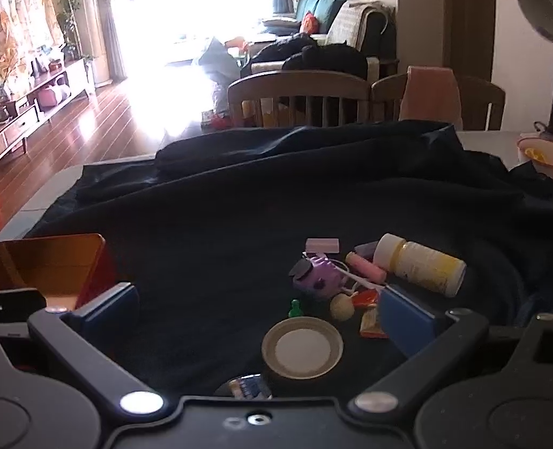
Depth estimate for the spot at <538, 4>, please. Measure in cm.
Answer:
47.4 cm.
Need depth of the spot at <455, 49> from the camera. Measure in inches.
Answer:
81.2 in.
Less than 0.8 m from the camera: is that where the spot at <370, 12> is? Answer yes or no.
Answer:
No.
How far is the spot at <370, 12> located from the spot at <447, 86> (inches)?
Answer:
44.9 in.
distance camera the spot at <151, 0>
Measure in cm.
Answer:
414.0 cm.
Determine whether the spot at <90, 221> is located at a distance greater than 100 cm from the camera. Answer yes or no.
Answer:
No.
